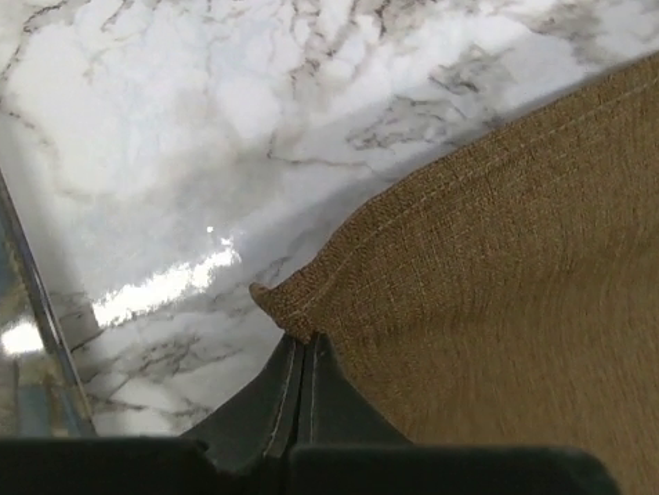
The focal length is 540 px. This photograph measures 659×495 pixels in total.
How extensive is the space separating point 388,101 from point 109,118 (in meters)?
0.107

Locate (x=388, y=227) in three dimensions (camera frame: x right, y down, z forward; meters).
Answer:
(0.020, -0.007, 0.183)

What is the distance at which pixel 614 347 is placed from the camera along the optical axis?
0.741 ft

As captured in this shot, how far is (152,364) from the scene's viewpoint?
0.210 metres

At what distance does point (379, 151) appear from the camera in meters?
0.216

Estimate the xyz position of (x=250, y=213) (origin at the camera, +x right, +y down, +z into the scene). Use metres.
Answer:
(-0.031, -0.013, 0.212)

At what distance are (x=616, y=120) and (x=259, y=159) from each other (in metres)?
0.137

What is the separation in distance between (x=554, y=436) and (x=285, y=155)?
0.530ft

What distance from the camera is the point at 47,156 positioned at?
0.203 metres

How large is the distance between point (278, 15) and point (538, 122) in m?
0.106

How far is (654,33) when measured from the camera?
0.743ft

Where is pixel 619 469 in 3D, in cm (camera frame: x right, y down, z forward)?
(12.8, 9.8, 23.1)

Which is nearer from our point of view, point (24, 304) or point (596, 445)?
point (24, 304)

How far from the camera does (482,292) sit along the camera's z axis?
7.96 inches

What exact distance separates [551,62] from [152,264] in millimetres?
179

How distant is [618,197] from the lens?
20.8 cm

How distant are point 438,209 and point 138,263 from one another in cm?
11.5

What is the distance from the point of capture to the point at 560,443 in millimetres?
225

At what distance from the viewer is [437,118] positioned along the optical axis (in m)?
0.218

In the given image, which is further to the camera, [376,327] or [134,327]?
[134,327]

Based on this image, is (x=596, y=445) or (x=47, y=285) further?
(x=596, y=445)
